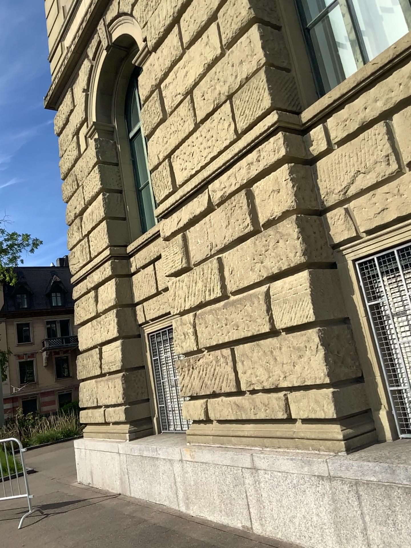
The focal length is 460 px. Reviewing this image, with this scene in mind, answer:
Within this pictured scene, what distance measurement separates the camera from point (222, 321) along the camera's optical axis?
4832 millimetres

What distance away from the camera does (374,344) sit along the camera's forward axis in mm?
3916

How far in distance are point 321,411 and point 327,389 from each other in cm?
19

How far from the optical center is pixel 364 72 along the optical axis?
3.82 meters

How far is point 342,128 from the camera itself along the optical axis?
402 cm

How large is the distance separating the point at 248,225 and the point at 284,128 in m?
0.98

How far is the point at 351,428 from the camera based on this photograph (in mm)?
3654

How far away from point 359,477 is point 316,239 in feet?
6.30

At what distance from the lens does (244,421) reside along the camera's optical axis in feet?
14.9

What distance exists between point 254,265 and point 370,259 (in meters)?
1.09

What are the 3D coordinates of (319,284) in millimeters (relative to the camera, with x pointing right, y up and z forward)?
(996, -144, 3973)

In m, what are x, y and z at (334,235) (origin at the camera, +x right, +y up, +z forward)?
(1.17, 0.29, 4.12)

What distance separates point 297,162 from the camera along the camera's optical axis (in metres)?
4.29

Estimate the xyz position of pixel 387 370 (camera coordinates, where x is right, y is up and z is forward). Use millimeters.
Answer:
(1539, -860, 3842)

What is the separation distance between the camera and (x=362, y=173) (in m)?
3.85

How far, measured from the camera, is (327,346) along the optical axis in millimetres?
3861

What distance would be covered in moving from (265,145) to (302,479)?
3067 mm
